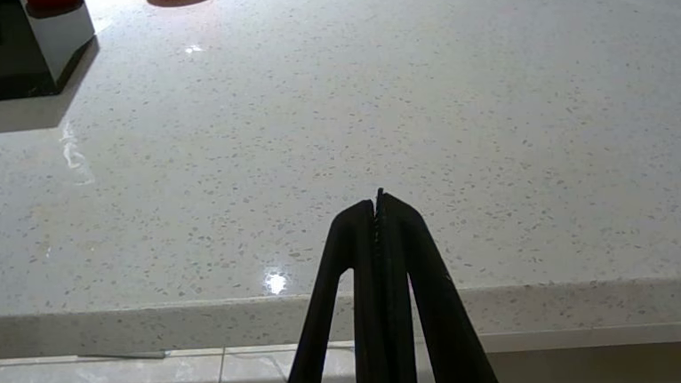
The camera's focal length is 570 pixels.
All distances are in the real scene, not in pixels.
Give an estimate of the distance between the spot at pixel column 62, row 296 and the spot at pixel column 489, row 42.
About 40.9 cm.
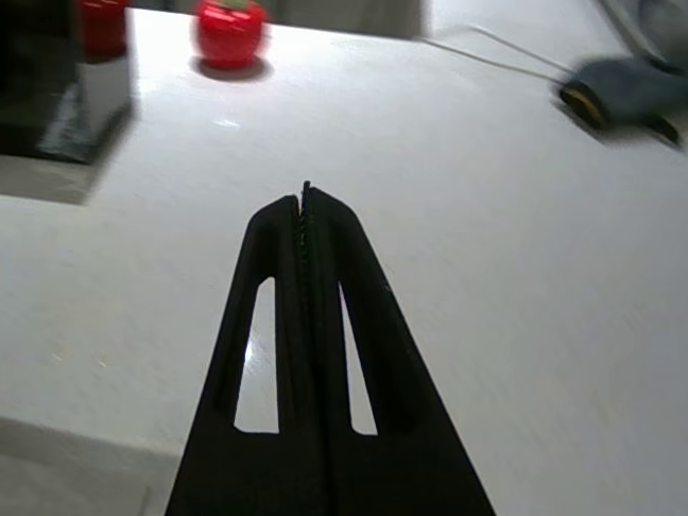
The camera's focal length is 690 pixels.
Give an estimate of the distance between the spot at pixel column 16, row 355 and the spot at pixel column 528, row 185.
About 42.4 cm.
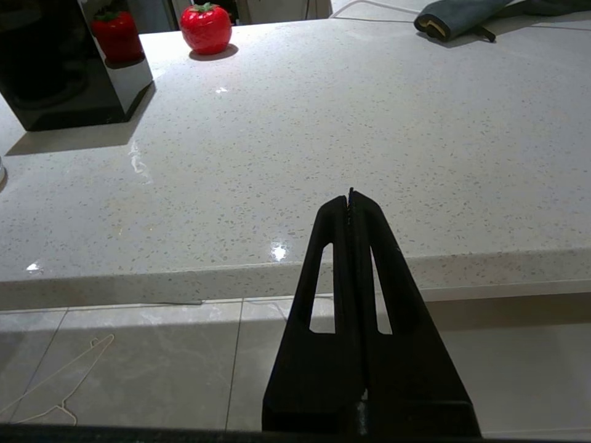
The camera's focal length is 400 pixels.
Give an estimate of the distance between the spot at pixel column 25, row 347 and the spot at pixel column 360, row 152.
About 136.8 cm.
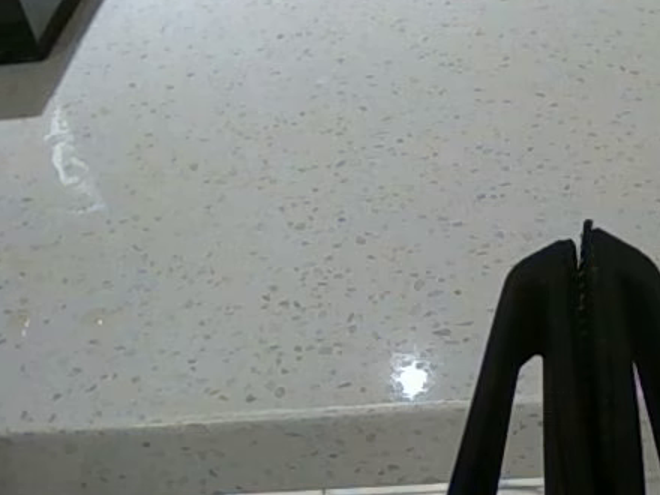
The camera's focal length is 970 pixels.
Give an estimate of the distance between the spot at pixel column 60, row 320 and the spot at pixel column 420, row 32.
About 23.2 cm.
